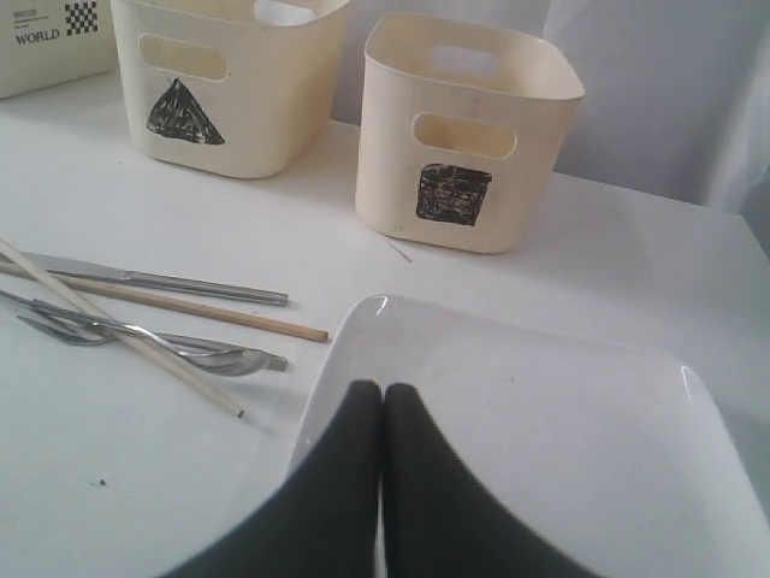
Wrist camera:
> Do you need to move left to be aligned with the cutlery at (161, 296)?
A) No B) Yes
B)
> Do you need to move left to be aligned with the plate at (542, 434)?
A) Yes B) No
B)
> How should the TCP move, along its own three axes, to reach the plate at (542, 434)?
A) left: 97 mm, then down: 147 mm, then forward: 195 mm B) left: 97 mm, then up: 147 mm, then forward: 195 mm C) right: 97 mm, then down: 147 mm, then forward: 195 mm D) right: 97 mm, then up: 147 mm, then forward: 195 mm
C)
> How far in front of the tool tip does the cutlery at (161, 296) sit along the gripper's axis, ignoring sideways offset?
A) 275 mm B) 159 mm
A)
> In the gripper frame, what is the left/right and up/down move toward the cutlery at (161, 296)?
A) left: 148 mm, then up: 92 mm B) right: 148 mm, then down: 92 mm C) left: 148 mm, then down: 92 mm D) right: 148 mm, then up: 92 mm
C)
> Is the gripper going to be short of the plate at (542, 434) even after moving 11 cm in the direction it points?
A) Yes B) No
A)
